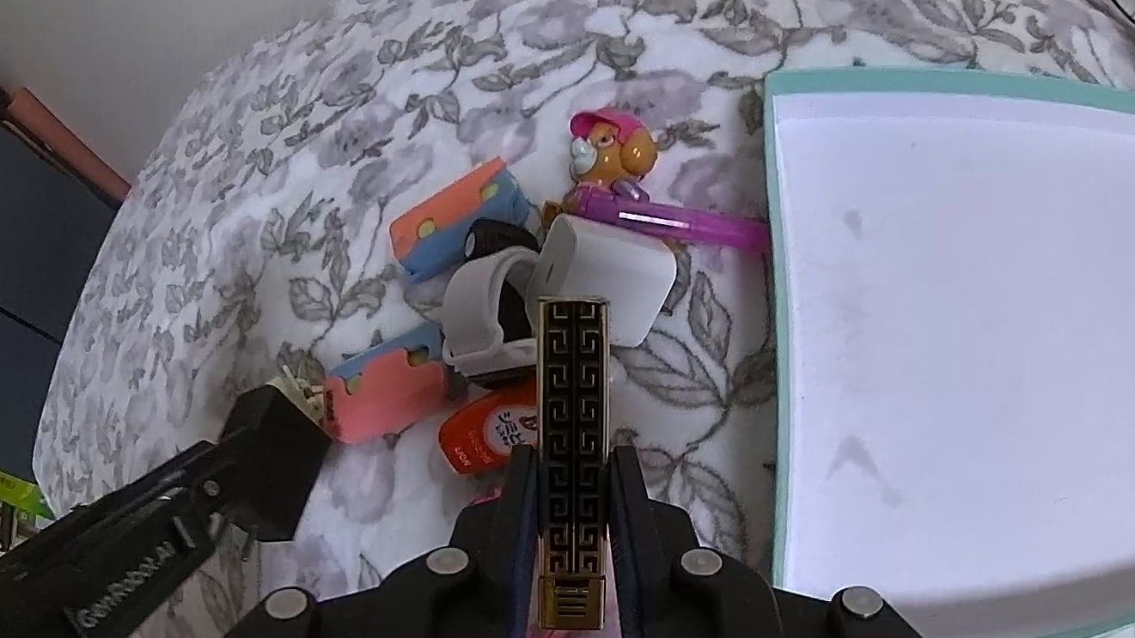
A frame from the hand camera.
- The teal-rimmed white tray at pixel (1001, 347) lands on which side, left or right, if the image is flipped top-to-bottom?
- right
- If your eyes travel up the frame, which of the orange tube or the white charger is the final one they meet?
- the white charger
